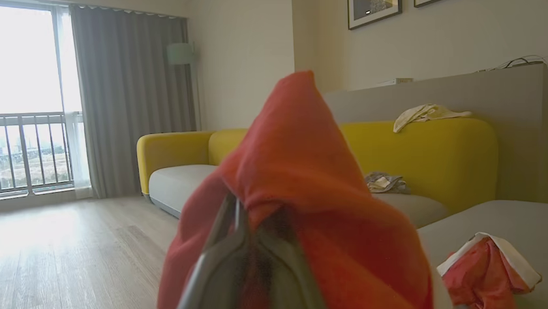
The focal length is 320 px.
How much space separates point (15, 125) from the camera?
294.4cm

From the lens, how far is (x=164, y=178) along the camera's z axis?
8.074 feet

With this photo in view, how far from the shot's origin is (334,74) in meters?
2.42

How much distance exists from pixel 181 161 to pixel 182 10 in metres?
1.90

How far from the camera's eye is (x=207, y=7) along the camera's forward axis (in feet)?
11.03

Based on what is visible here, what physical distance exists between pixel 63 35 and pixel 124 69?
2.093 ft

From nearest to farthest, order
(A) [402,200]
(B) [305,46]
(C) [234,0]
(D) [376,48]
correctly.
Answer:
(A) [402,200] → (D) [376,48] → (B) [305,46] → (C) [234,0]

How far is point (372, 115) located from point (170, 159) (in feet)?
5.98

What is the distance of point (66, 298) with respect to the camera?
130.6 cm

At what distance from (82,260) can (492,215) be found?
1897mm

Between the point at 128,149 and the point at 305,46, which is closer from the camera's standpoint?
the point at 305,46

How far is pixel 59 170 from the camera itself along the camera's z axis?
3.22 metres

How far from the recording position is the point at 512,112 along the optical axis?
1.32 metres

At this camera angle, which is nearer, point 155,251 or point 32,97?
point 155,251

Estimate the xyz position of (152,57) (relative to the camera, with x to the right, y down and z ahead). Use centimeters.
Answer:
(-137.8, -109.3, 356.8)

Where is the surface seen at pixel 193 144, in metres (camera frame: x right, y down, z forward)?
(-0.748, -0.096, 2.936)

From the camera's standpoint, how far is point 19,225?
7.819 feet

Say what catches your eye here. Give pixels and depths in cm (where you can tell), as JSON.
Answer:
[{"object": "yellow sofa", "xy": [433, 154], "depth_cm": 135.3}, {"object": "red fabric", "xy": [316, 193]}]
